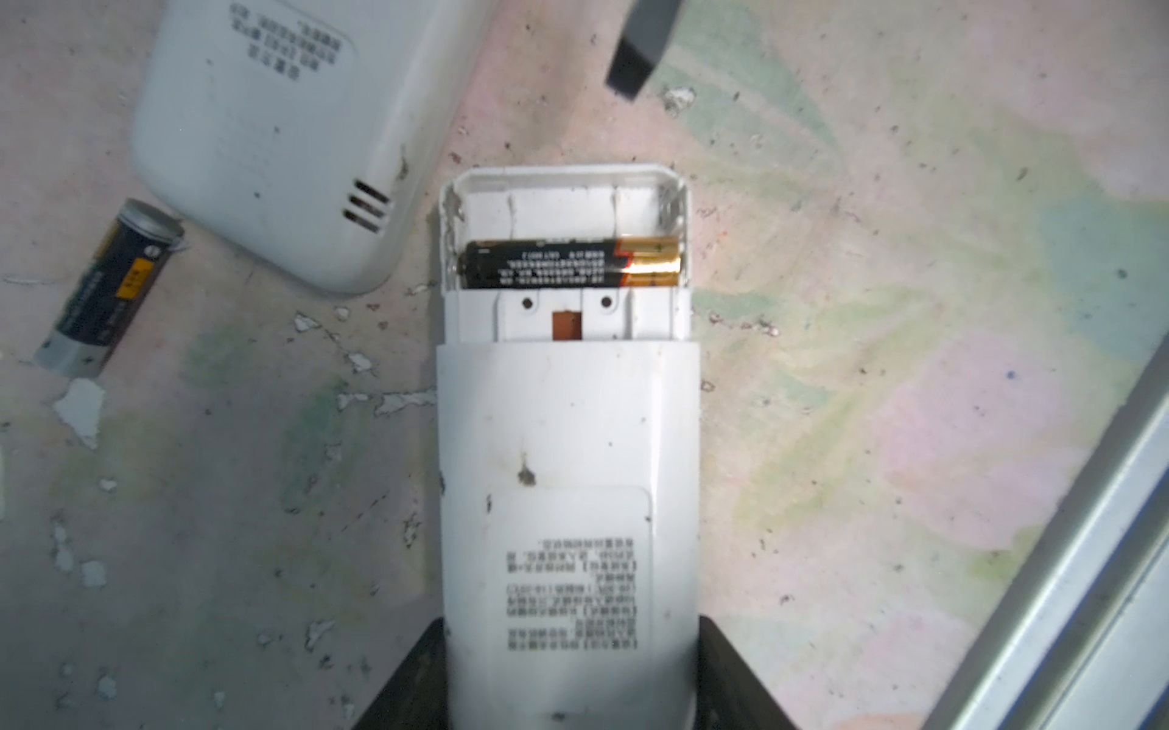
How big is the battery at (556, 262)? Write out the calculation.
Real size: about 4.6 cm
Edges: (460, 265), (681, 260)
Apparent size = sqrt((681 - 460)^2 + (265 - 260)^2) = 221 px
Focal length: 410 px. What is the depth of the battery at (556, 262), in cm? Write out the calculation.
Depth = focal length * real size / apparent size = 410 * 4.6 / 221 = 8.5 cm
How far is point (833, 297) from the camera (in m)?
0.094
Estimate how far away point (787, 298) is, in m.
0.095
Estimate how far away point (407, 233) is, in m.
0.094
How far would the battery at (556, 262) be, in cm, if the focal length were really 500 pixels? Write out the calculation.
Depth = focal length * real size / apparent size = 500 * 4.6 / 221 = 10.4 cm
